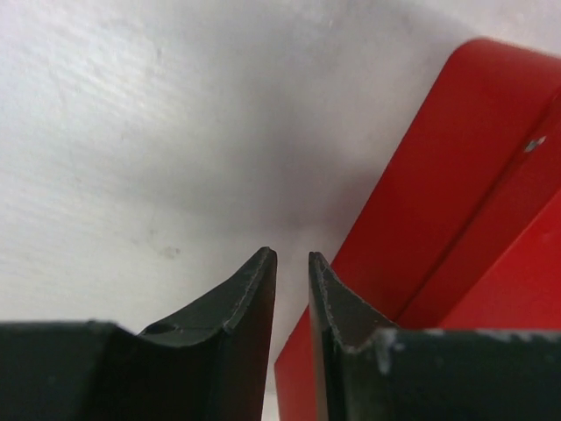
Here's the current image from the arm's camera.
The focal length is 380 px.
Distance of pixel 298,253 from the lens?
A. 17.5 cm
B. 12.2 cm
A
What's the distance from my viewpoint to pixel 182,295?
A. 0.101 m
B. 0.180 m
B
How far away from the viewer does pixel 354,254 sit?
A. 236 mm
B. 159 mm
B
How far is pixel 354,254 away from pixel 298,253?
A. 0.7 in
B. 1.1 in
B
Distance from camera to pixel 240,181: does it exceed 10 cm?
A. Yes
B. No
A
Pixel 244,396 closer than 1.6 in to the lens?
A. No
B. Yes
A
